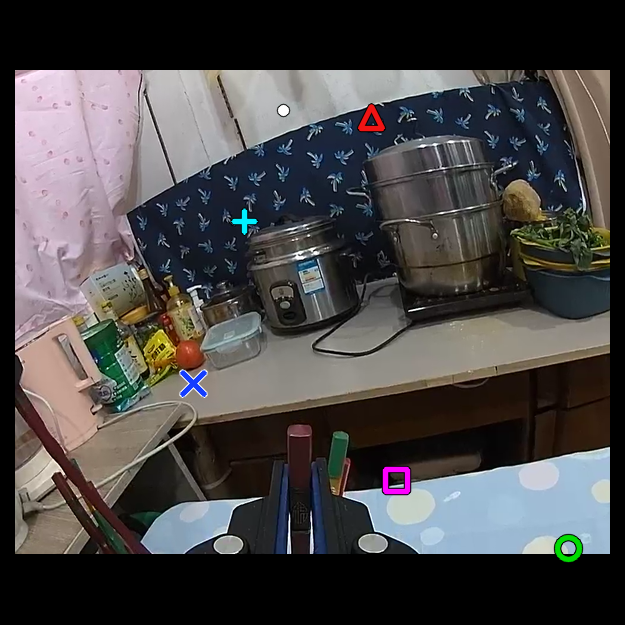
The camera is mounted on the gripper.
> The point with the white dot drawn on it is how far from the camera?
110 centimetres
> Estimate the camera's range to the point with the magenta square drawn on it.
99 centimetres
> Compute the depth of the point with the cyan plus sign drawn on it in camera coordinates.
114 centimetres
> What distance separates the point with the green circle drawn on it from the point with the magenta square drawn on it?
82 centimetres
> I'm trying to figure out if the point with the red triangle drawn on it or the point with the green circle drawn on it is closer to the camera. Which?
the point with the green circle drawn on it
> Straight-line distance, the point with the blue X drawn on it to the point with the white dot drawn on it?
90 centimetres
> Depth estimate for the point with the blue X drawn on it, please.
82 centimetres
